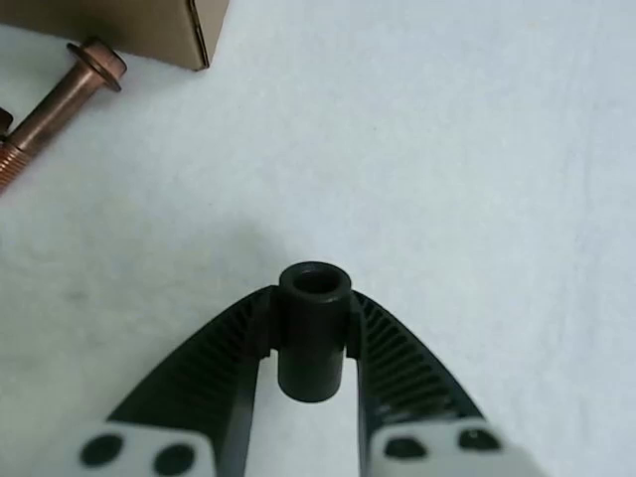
Distance (the surface at <336, 210>, the black sleeve near <313, 332>)	6.2 cm
line length the surface at <57, 349> to the surface at <464, 205>	15.5 cm
the black sleeve near <313, 332> distance from lens	12.0 cm
distance from the surface at <554, 264> to the surface at <89, 263>	17.2 cm
the surface at <408, 16> depth estimate	19.2 cm
